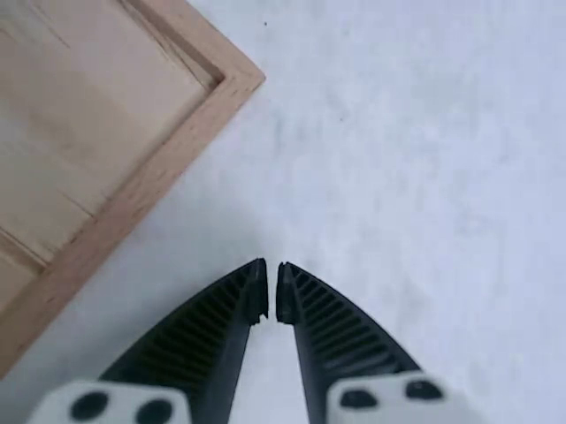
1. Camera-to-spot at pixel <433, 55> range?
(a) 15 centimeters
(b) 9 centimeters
a
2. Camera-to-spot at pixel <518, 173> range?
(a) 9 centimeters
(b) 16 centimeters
b
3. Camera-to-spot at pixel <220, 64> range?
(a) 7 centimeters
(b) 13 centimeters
b
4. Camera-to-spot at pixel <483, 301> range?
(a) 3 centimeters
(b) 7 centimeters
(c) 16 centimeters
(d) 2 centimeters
c
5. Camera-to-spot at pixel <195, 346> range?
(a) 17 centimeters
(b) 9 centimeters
b
